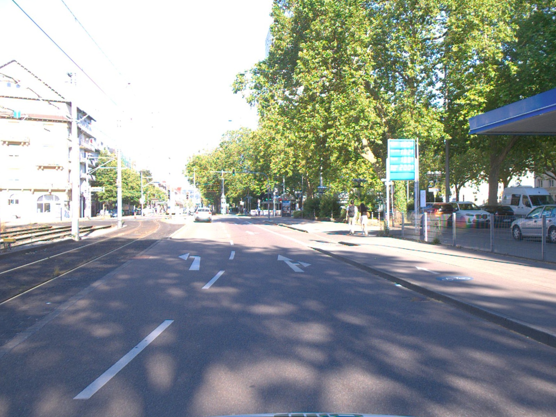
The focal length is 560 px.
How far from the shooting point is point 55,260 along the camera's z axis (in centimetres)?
1465

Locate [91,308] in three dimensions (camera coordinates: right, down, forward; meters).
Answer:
(-2.63, 1.34, 7.97)

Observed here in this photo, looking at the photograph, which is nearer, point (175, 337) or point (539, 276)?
point (175, 337)

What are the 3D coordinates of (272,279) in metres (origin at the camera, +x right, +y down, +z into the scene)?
(-0.12, 1.37, 11.30)

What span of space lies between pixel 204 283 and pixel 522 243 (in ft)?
35.4

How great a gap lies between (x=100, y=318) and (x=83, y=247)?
40.2ft

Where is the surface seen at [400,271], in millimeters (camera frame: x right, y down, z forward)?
(2686, 1320, 12301)

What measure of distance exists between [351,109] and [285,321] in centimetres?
3115

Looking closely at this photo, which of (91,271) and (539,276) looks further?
(91,271)

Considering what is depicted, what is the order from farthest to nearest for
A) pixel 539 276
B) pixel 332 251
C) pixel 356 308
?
pixel 332 251, pixel 539 276, pixel 356 308

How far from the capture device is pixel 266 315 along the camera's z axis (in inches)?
306

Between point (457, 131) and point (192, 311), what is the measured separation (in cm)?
3770

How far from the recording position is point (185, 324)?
704 cm

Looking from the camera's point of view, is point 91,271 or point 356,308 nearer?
point 356,308

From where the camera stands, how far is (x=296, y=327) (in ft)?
23.0

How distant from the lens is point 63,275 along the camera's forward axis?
11577 millimetres

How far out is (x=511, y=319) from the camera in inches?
296

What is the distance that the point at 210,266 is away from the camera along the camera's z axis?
44.1 ft

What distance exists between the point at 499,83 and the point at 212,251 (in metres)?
26.7

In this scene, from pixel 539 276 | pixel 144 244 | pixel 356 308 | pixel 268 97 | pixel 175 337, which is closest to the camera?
pixel 175 337

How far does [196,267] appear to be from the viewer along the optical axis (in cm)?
1337

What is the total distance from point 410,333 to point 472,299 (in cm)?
244

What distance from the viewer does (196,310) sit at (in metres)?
8.02
